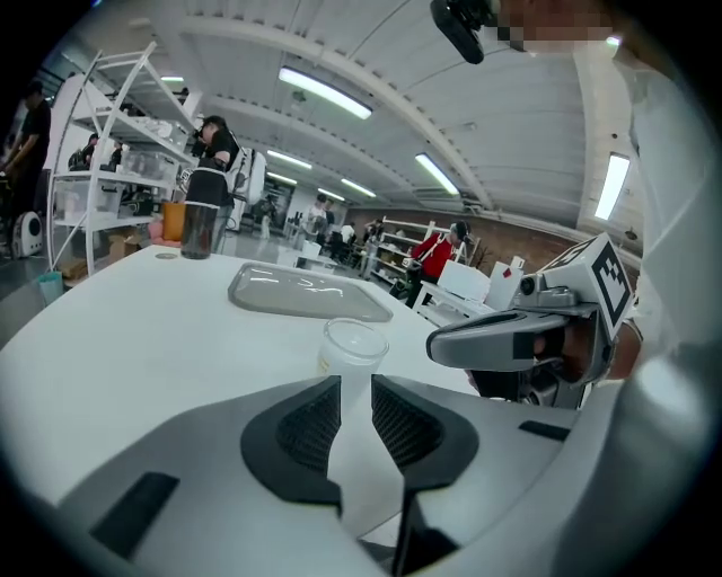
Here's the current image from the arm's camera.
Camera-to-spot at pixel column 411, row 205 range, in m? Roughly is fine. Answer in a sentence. The estimated depth of the spot at pixel column 411, row 205 from the camera is 4.8 meters.
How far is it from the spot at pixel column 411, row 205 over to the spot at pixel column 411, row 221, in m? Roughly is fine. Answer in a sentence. The spot at pixel column 411, row 205 and the spot at pixel column 411, row 221 are 0.5 meters apart.
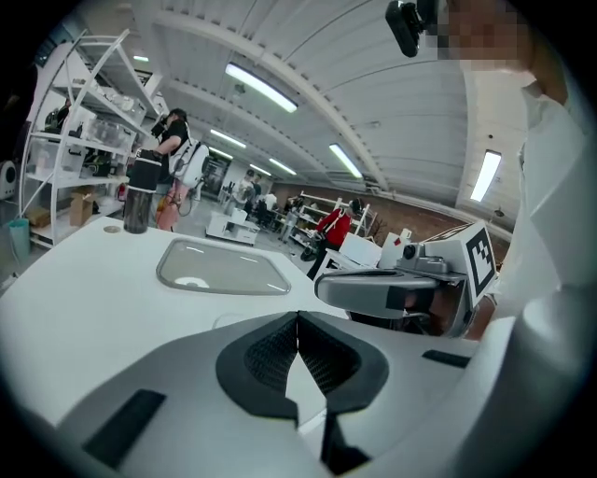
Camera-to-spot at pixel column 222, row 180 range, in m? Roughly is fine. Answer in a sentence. The estimated depth of the spot at pixel column 222, row 180 from the camera is 5.2 meters.
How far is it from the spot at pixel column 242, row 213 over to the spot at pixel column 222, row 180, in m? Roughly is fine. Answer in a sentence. The spot at pixel column 242, row 213 and the spot at pixel column 222, row 180 are 3.7 meters apart.
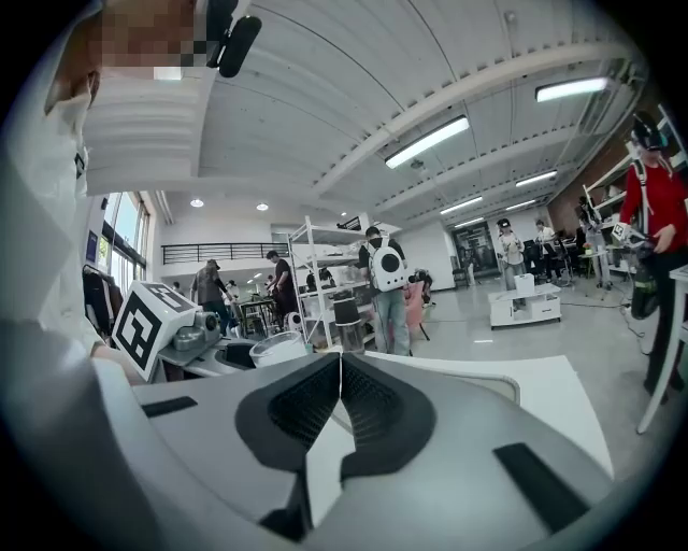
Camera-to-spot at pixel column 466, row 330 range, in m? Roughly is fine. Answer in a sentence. The estimated depth of the spot at pixel column 466, row 330 from the camera is 2.0 meters.
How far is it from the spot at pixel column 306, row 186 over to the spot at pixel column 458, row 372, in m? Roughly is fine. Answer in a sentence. The spot at pixel column 306, row 186 and the spot at pixel column 458, row 372 are 3.2 meters apart.
